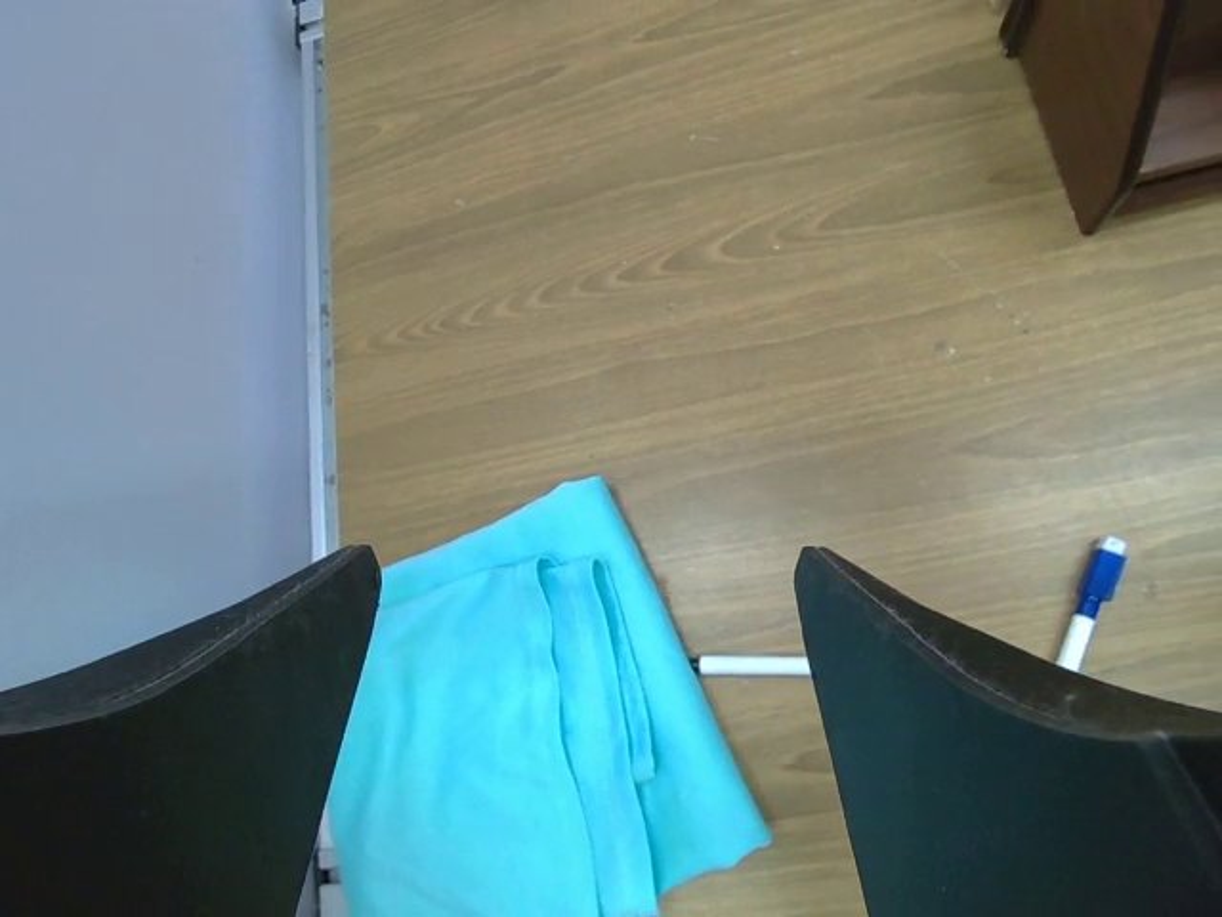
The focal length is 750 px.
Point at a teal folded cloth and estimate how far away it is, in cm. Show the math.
Pixel: (535, 744)
Edge pixels: (332, 827), (688, 664)
Apparent span = √((688 − 332)² + (827 − 664)²) = 392 px
True span ≈ 20.6 cm
Distance = focal length × true span ÷ apparent span = 750 × 20.6 ÷ 392 = 39.4 cm
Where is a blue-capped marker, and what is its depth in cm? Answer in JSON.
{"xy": [1095, 595], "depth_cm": 34.5}
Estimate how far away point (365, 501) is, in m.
0.45
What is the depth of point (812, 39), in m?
0.46
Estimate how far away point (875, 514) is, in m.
0.39
